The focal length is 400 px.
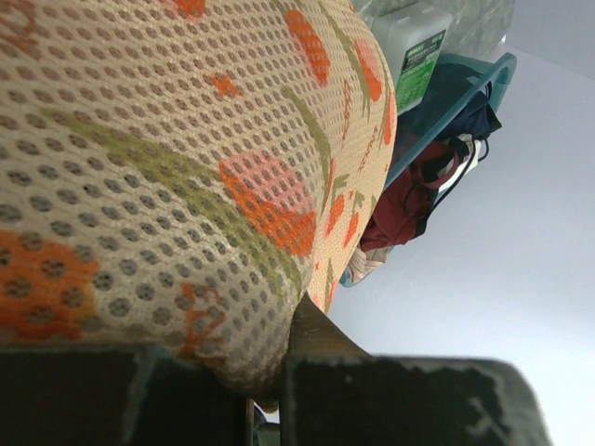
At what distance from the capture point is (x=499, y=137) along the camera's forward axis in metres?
0.72

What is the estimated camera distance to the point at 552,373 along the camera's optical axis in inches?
24.46

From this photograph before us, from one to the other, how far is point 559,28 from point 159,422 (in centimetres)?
80.5

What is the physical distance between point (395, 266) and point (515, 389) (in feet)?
2.40

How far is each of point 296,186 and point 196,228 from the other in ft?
0.11

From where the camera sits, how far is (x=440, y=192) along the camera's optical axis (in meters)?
0.53

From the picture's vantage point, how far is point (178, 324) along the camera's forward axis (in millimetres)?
60

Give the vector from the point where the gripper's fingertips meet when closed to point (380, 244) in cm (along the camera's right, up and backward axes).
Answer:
(12.7, -1.3, -42.4)

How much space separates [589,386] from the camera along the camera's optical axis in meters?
0.60

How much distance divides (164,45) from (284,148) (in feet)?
0.11

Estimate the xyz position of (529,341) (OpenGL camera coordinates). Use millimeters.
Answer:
(370, -189, -641)

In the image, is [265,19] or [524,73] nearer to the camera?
[265,19]

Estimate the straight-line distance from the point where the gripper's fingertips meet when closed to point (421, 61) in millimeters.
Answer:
357

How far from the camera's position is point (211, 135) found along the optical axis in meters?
0.08

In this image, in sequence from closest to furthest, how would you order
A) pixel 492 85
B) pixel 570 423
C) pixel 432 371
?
pixel 432 371
pixel 492 85
pixel 570 423

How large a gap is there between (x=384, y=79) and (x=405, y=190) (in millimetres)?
359

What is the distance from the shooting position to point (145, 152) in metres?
0.07

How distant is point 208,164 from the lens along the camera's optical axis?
0.252ft

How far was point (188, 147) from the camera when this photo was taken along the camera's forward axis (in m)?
0.07

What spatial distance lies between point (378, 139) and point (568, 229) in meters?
0.62

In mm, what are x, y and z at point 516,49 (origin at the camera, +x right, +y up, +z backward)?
(403, 320, -744)

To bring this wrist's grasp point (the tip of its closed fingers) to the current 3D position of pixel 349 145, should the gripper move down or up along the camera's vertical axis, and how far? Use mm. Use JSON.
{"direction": "up", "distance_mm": 48}

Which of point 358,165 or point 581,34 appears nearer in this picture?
point 358,165

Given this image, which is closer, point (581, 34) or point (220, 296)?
point (220, 296)

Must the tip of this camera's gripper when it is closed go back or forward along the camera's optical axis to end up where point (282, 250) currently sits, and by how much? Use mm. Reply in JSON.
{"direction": "back", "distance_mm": 64}

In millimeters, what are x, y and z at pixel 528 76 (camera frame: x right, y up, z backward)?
(416, 264, -728)

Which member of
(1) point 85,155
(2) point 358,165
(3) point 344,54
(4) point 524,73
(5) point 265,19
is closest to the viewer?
(1) point 85,155
